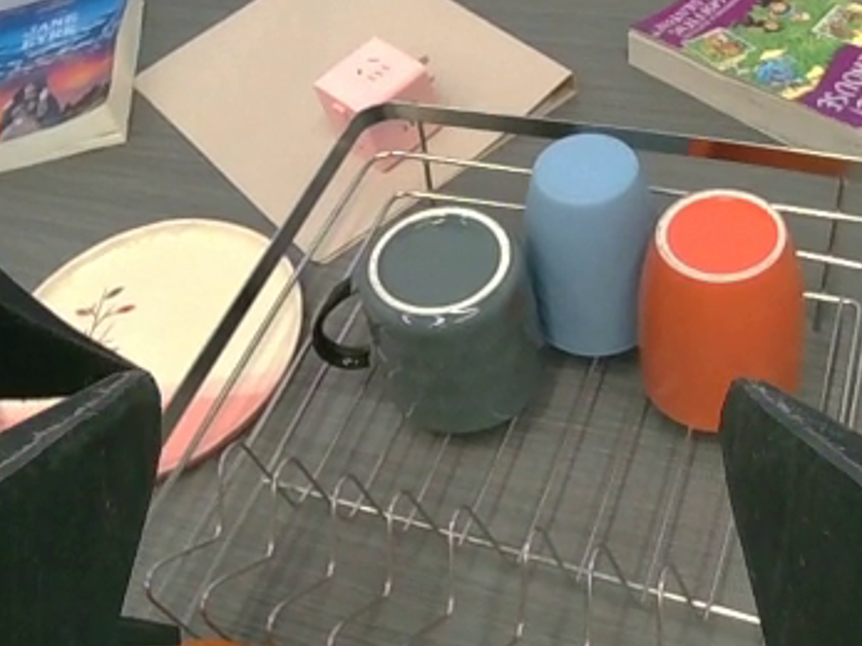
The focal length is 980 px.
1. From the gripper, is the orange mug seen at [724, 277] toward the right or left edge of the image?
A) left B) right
B
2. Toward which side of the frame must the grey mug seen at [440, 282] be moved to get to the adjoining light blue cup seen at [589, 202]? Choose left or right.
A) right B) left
A
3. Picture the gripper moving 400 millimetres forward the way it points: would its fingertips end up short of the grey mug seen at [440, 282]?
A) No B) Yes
A
